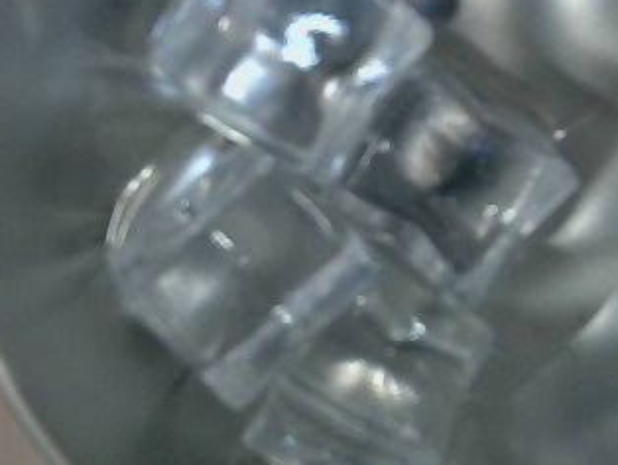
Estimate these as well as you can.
- I need to know: is the spot at pixel (357, 251) nearer the camera than the spot at pixel (28, 328) is? Answer yes or no.
- No.
- How far is the spot at pixel (184, 67) from where the picture was taken? (in centimetres)
- 15.6 cm.
- Report the depth value at the spot at pixel (185, 85). (in centimetres)
- 15.4 cm.
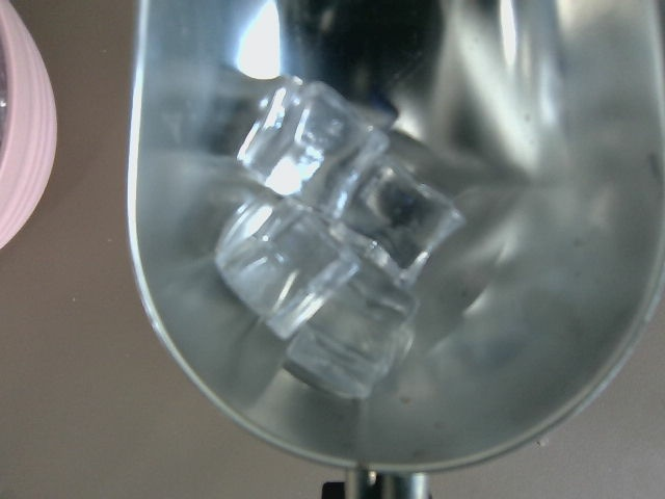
- I need to know: is the spot at pixel (296, 443) nearer the camera than the spot at pixel (42, 36) is? Answer yes or no.
- Yes.
- How far is the spot at pixel (616, 424) from where the picture was taken? (in centimetres)
- 29.7 cm.
- Report the depth value at the spot at pixel (74, 161). (in centimetres)
- 29.8 cm.
